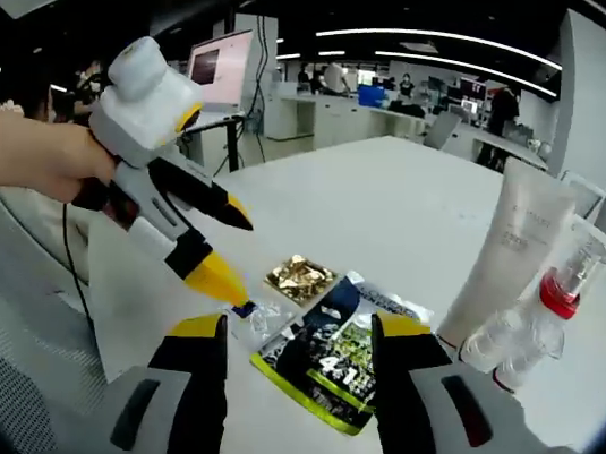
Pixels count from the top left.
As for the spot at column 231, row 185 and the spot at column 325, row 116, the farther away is the spot at column 325, row 116.
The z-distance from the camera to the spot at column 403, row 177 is 0.580 m.
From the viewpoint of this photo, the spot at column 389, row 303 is 0.245 m away.
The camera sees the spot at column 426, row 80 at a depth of 4.117 m.
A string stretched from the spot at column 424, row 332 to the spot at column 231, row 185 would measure 0.484 m.
